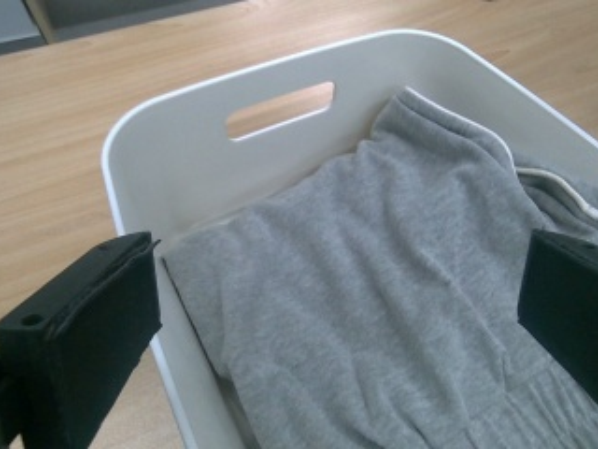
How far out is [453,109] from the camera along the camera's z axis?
24.2 cm

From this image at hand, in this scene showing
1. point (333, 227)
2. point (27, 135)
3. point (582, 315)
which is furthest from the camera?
point (27, 135)

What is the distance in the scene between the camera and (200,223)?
25.7 cm

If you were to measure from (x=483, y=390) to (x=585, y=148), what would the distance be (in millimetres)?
121

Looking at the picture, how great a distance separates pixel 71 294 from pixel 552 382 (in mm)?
185

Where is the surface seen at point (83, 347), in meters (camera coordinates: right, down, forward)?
(-0.035, 0.020, 0.065)

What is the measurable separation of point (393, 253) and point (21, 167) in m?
0.263

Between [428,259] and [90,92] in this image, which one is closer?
[428,259]

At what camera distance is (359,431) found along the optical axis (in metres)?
0.164

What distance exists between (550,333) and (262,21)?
39.9 cm

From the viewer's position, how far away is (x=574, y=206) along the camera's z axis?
0.189 metres

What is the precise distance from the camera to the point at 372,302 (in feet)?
0.657

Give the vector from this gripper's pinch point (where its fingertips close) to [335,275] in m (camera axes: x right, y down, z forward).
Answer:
(0.010, 0.019, 0.096)

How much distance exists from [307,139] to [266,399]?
156mm

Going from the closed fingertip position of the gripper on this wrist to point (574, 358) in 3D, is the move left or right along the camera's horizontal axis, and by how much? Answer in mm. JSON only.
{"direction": "right", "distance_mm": 46}

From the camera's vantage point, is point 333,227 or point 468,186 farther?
point 333,227

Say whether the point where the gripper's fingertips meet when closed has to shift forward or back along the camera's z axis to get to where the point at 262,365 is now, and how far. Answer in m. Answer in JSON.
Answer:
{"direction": "forward", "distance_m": 0.067}

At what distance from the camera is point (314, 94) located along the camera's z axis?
0.343 meters

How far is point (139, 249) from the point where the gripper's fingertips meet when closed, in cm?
5.1

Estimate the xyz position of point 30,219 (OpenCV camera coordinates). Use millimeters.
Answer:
(-175, -3, 261)

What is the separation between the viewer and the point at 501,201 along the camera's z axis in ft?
0.635

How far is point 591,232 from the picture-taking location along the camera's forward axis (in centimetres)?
18.3

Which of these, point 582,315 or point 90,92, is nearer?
point 582,315

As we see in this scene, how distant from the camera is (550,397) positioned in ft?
0.550

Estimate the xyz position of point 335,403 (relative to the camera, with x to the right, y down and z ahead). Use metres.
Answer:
(0.016, 0.077, 0.175)

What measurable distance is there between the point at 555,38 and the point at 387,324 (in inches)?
15.31

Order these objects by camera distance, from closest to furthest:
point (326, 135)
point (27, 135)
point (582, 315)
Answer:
point (582, 315), point (326, 135), point (27, 135)
